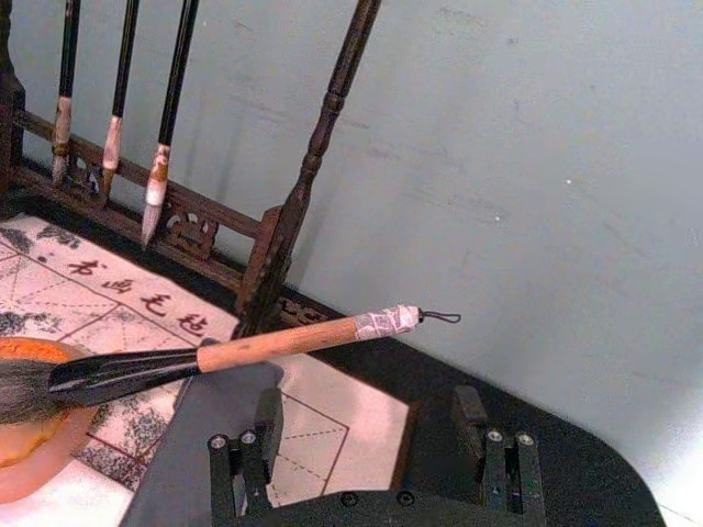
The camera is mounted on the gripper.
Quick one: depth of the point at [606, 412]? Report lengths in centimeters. 42.4
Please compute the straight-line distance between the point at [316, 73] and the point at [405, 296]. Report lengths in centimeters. 22.7
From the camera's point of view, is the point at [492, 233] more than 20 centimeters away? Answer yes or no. yes
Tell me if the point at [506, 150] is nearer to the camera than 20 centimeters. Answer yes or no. no
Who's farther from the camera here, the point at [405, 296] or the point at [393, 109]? point at [405, 296]
